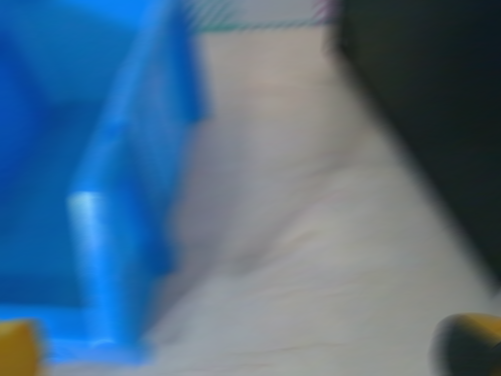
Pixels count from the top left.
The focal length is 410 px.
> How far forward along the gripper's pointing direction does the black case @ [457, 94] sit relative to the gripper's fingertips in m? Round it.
Still 0.13 meters.
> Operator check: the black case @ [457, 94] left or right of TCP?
The black case @ [457, 94]? right.
